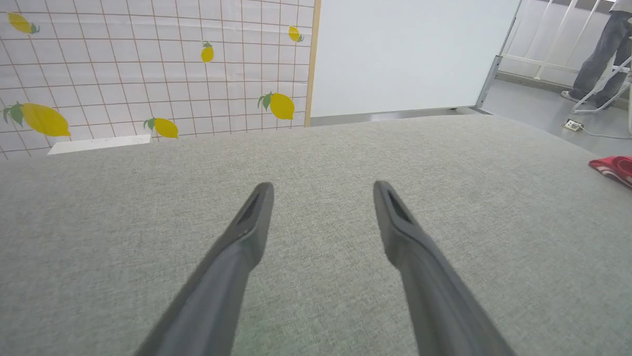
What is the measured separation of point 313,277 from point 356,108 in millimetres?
1069

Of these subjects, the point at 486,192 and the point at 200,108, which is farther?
the point at 200,108

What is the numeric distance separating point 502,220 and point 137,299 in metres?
0.24

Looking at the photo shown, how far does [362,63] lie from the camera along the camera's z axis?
1.01 meters

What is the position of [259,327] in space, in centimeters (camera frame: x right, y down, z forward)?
(-2.5, 6.7, 11.4)

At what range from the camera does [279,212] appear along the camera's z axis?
0.577 ft

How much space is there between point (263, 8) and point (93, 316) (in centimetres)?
73.1

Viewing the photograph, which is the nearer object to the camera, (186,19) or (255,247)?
(255,247)

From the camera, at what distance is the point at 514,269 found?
0.519 ft

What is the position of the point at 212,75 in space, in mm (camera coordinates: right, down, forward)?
(-280, -279, 678)

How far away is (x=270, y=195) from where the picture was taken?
10.2 cm

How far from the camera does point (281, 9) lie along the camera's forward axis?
65.8 centimetres

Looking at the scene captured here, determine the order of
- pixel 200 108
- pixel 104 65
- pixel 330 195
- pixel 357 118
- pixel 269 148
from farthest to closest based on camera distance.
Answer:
pixel 357 118
pixel 200 108
pixel 104 65
pixel 269 148
pixel 330 195

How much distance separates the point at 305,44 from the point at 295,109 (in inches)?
7.87

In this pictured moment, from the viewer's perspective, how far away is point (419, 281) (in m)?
0.07

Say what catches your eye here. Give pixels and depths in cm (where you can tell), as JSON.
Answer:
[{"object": "garment", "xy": [621, 168]}, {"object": "table", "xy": [137, 202], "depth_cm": 17.1}, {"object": "white board", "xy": [410, 51], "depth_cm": 107.0}]

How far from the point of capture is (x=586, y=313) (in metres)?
0.14

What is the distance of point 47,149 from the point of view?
61.2 cm
